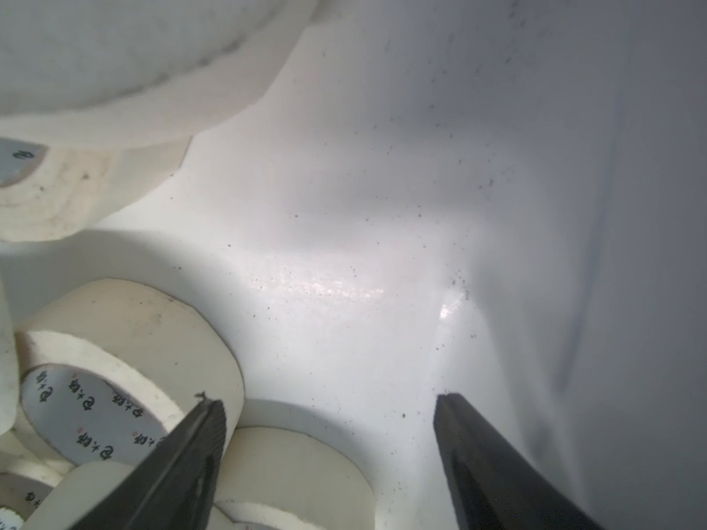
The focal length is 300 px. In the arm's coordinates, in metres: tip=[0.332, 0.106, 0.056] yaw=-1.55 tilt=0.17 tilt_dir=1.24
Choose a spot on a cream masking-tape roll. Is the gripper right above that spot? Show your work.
Cream masking-tape roll: at (290, 484)
Spot straight below the gripper: (339, 335)
Offset right in the picture ≈ -0.020 m
Offset up in the picture ≈ -0.070 m
Picture right, in the arm's axes = (cos(yaw), sin(yaw)) = (cos(-1.55), sin(-1.55)) = (0.021, -1.000)
Picture up, in the arm's axes = (-sin(yaw), cos(yaw)) = (1.000, 0.021)
Move = offset right × picture right + offset up × picture up = -0.020 × (0.021, -1.000) + (-0.070) × (1.000, 0.021) = (-0.070, 0.019) m
New position = tip + move = (0.332, 0.106) + (-0.070, 0.019) = (0.262, 0.125) m
Length of the move = √((-0.070)² + 0.019²) = 0.073 m
Lined up (within 0.02 m)? 0.073 ≥ 0.02, so no
